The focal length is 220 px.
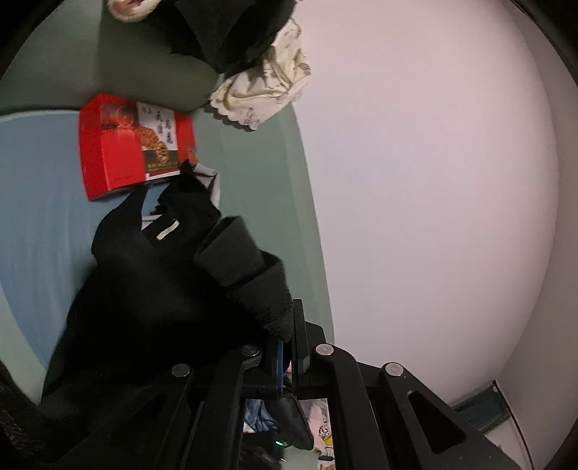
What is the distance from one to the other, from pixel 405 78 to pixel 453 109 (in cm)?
26.7

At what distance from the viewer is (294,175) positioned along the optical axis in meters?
0.692

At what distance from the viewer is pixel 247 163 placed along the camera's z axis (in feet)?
2.188

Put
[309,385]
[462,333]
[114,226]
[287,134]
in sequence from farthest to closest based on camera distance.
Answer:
[462,333]
[287,134]
[114,226]
[309,385]

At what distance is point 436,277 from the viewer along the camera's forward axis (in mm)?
854

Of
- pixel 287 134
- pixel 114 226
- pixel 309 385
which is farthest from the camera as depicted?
pixel 287 134

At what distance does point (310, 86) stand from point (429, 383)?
1.898 metres

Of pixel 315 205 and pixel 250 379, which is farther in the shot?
pixel 315 205

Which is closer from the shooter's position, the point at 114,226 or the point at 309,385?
the point at 309,385

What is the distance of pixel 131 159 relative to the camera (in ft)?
1.099

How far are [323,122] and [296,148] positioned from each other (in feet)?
0.556

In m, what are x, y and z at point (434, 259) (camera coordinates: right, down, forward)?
(0.663, 0.069, 0.828)

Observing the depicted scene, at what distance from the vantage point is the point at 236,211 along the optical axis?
711mm

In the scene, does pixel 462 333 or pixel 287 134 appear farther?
pixel 462 333

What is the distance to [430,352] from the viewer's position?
3.305 ft

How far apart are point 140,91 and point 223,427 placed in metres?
0.580

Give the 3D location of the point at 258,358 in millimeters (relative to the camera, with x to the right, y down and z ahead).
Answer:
(-10, 44, 77)

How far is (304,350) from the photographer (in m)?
0.082

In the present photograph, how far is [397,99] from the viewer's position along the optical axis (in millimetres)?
681

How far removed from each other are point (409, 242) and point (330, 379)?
0.905 metres

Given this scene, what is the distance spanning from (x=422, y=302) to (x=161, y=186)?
1.137 meters

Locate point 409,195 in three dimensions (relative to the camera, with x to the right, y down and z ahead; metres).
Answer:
(0.490, -0.192, 0.769)

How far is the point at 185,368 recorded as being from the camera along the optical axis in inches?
2.66
